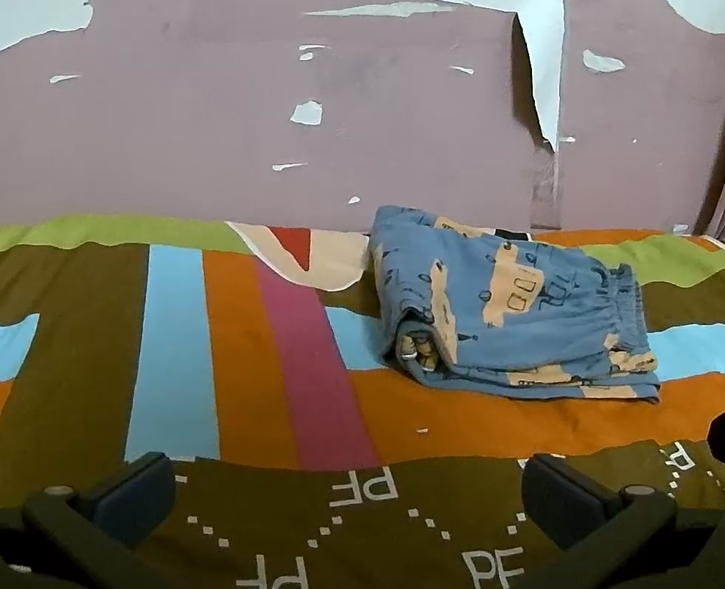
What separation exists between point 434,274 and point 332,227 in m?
0.201

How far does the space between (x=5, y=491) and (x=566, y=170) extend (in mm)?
601

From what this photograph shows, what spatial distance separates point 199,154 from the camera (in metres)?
0.456

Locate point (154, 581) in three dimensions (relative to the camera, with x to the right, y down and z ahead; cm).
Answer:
(-3.0, 4.1, 6.6)

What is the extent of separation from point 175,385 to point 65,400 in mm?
64

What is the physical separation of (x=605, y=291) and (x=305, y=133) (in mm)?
290

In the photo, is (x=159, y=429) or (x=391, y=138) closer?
(x=159, y=429)

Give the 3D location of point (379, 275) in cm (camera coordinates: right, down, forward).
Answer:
(1.1, -1.3, 37.4)

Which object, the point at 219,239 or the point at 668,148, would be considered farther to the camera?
the point at 668,148

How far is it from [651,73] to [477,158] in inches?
10.59

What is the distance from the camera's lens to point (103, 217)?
1.310ft

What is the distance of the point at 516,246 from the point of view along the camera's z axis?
424 millimetres

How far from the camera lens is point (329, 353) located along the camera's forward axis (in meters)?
0.337

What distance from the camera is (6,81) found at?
1.197 ft

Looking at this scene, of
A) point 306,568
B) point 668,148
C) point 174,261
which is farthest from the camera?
point 668,148

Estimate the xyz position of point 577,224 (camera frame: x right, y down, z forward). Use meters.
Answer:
(0.262, -0.087, 0.626)

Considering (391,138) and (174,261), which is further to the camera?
(391,138)

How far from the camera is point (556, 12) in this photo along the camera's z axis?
18.95 inches

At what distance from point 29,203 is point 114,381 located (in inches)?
9.66

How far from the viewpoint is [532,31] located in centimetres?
48.0

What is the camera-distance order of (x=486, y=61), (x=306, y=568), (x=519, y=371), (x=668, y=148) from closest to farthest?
1. (x=306, y=568)
2. (x=519, y=371)
3. (x=486, y=61)
4. (x=668, y=148)

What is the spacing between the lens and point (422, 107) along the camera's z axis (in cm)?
50.0

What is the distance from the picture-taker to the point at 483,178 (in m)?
0.556
